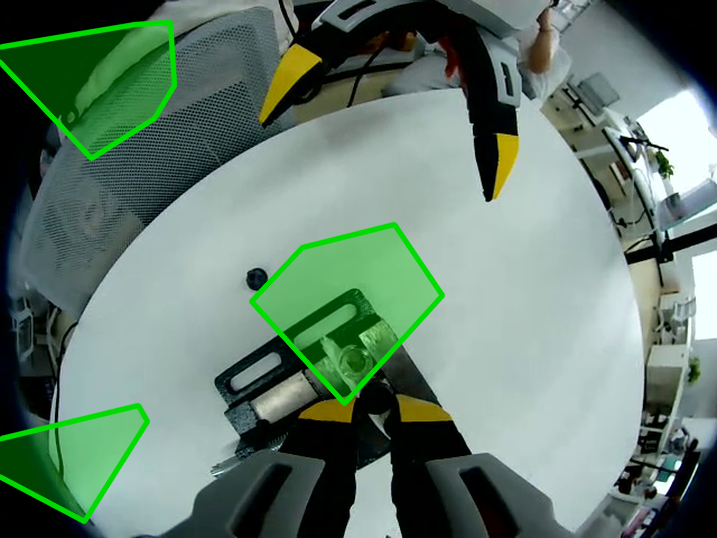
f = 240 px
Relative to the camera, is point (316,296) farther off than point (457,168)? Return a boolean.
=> False
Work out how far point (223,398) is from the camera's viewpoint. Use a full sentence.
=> The distance between the lens and point (223,398) is 15.8 cm.
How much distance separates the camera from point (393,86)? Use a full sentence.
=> The distance between the lens and point (393,86) is 62.0 cm.
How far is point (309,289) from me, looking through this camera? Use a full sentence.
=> The z-distance from the camera to point (309,289) is 18.9 cm.
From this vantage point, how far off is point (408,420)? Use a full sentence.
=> Measured from the camera, point (408,420) is 8.0 cm away.
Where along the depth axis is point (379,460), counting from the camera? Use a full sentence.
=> The camera is separated from point (379,460) by 17.6 cm.
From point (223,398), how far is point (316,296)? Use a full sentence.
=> The direct distance between point (223,398) and point (316,296) works out to 12.4 cm.
